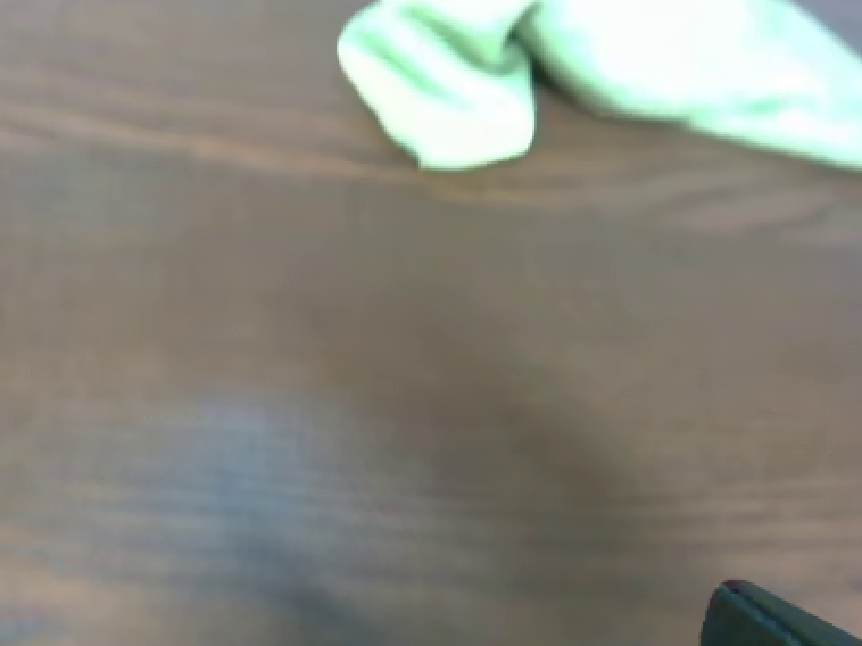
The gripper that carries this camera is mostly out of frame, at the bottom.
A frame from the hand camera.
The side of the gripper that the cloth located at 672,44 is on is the right.
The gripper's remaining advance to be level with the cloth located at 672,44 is 306 millimeters.
